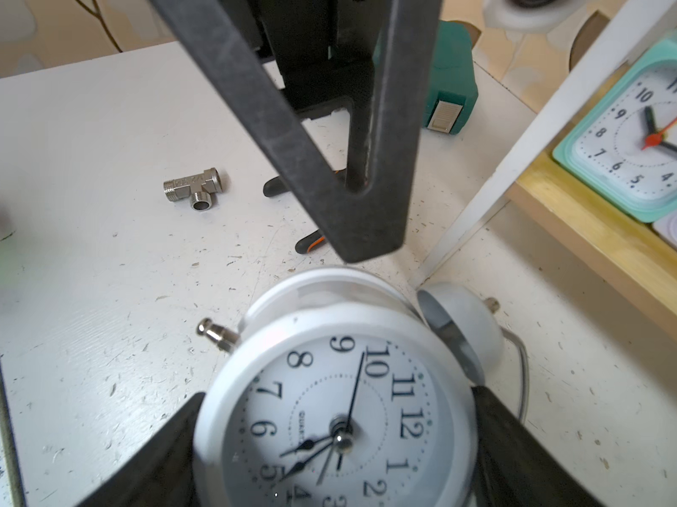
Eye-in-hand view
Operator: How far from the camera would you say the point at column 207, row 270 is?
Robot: Roughly 27.9 centimeters
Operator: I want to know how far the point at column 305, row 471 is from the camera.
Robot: Roughly 7.4 centimeters
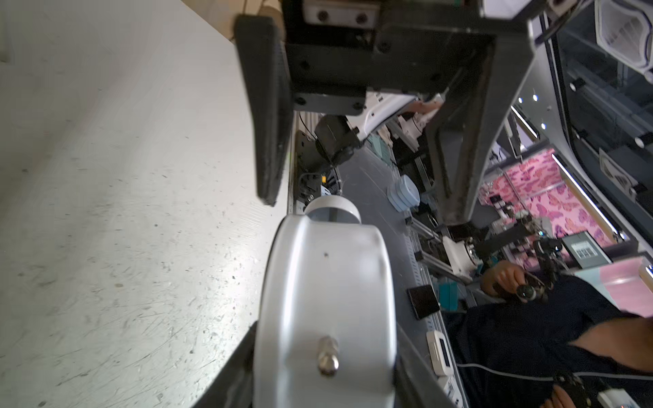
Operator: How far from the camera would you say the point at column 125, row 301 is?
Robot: Roughly 22.4 centimeters
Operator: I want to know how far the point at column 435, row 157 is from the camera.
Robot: Roughly 13.1 centimeters
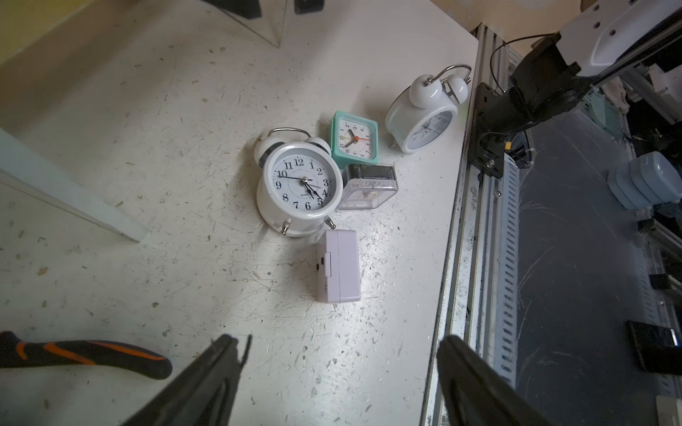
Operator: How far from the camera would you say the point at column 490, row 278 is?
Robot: Roughly 33.5 centimeters
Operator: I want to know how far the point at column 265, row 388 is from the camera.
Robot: Roughly 20.9 centimeters
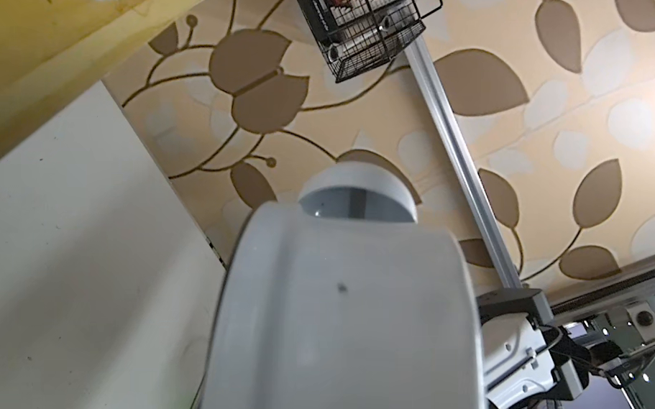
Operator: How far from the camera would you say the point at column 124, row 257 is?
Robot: Roughly 58.6 centimeters
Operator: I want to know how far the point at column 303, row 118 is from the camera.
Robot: Roughly 74.1 centimeters
